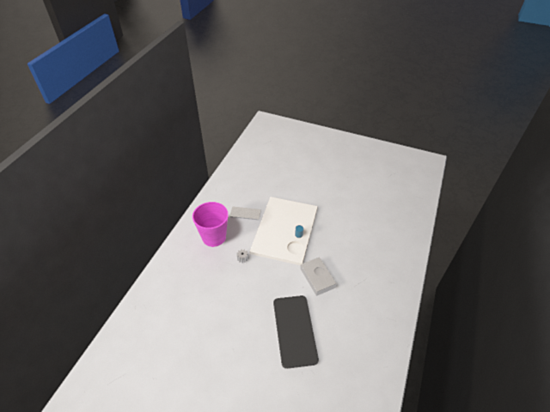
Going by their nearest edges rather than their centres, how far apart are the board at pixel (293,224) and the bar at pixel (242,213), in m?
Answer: Around 0.009 metres.
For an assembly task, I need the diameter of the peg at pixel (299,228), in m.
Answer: Around 0.021 metres.
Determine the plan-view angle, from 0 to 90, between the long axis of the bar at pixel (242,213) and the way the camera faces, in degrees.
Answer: Around 83 degrees.
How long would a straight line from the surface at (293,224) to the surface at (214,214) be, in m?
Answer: Around 0.199 metres.
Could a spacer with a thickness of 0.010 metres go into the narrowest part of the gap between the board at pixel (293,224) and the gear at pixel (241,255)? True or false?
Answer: False.
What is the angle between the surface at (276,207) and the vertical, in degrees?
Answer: Around 90 degrees.
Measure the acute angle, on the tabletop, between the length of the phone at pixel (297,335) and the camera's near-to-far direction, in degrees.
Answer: Around 7 degrees.
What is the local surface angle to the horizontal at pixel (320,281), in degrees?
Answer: Around 0 degrees.
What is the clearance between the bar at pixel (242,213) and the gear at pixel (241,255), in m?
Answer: Around 0.110 metres.
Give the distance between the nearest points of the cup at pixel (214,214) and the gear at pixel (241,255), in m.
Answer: Around 0.051 metres.
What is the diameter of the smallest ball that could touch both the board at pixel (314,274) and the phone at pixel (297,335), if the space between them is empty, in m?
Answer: Around 0.024 metres.
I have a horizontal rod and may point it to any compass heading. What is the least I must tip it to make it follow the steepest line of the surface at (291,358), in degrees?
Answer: Around 0 degrees.
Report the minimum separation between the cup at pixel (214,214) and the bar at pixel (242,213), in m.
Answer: Around 0.044 metres.
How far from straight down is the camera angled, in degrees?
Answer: Around 42 degrees.
